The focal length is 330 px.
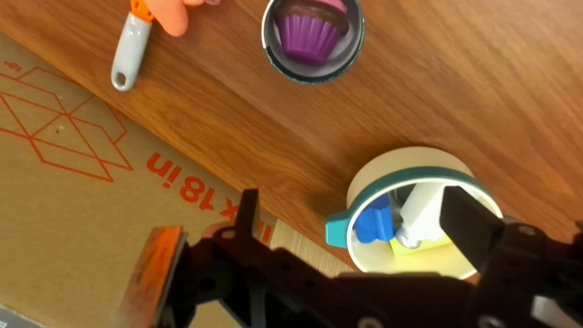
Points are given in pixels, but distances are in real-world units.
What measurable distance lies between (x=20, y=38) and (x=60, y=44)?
0.036 metres

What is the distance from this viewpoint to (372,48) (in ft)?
0.874

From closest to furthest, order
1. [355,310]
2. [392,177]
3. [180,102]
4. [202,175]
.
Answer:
[355,310]
[392,177]
[180,102]
[202,175]

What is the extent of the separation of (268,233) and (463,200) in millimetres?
276

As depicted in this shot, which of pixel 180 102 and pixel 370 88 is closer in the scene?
pixel 370 88

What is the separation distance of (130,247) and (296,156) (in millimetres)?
169

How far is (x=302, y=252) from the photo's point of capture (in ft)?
1.327

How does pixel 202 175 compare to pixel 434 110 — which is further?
pixel 202 175

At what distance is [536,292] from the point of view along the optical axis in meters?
0.083

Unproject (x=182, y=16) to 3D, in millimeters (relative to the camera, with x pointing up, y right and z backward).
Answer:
(100, -73, -225)

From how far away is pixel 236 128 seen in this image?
0.316m

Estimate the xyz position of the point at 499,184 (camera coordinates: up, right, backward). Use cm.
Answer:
(-2.0, 19.7, -31.5)

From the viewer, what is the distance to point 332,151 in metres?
0.317

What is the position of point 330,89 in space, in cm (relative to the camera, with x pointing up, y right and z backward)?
(6.4, 3.4, -28.7)

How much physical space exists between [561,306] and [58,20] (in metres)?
0.372

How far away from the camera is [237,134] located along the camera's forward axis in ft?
1.047

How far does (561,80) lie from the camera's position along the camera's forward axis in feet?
0.860

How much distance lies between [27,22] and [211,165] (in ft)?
0.644

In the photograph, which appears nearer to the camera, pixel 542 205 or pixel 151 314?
pixel 151 314

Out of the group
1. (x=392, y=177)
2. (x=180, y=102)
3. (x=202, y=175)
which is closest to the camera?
(x=392, y=177)

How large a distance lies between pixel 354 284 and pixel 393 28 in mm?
224

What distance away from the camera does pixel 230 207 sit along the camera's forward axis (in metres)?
0.379

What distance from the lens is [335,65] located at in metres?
0.223
